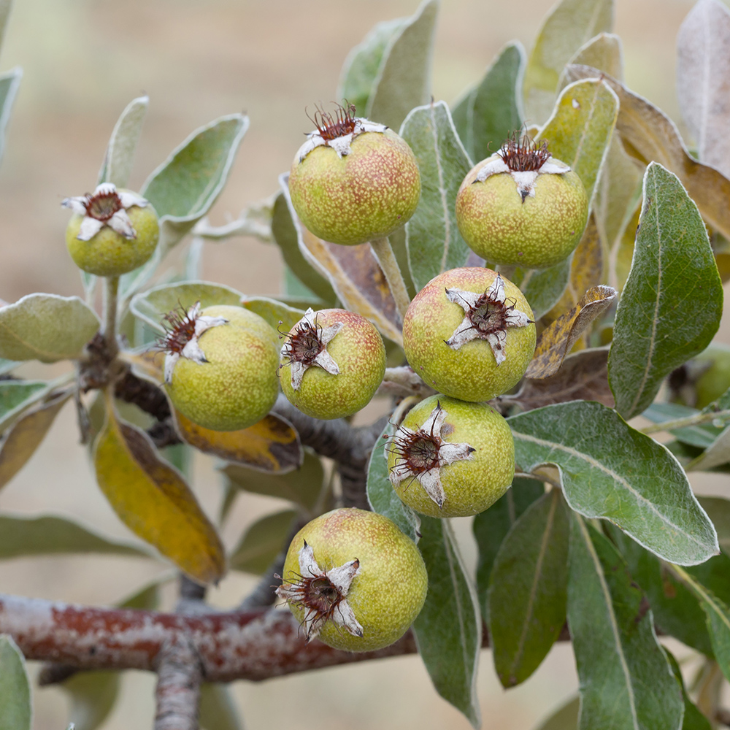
- the cluster of fruit depth value (inches): 8
- the pear stem at column 391, row 273 camera depth (inches): 9
- the star-shaped calyx at column 321, row 594 depth from viewpoint (inches): 8
- the green unripe pear at column 354, row 580 vs the surface at column 530, row 611 nearer: green unripe pear at column 354, row 580
- the surface at column 701, row 64 ↔ the star-shaped calyx at column 321, row 594 distance (inches): 6
- the surface at column 701, row 64 camera distance (inches): 11
